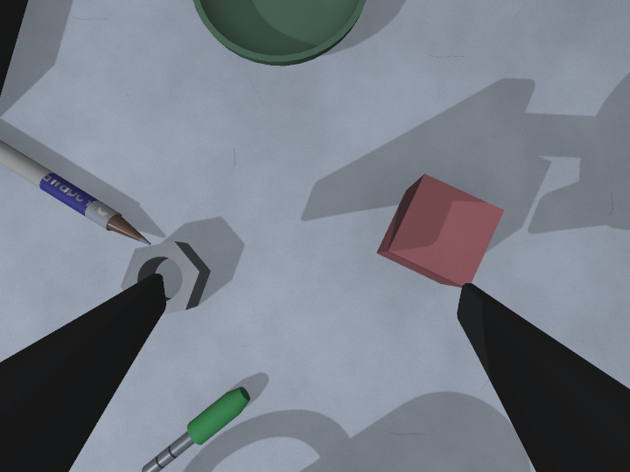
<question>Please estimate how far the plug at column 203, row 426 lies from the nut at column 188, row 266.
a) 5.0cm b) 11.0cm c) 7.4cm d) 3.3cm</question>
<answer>c</answer>
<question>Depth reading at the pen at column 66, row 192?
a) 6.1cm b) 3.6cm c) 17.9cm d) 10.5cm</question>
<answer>c</answer>
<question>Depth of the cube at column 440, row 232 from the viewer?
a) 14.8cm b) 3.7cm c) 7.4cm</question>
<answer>a</answer>
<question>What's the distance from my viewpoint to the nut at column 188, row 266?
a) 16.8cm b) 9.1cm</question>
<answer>a</answer>
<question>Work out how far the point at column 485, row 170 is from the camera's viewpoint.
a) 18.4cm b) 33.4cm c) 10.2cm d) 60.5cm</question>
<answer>a</answer>
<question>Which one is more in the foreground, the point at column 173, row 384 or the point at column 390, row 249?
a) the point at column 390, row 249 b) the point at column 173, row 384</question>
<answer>a</answer>
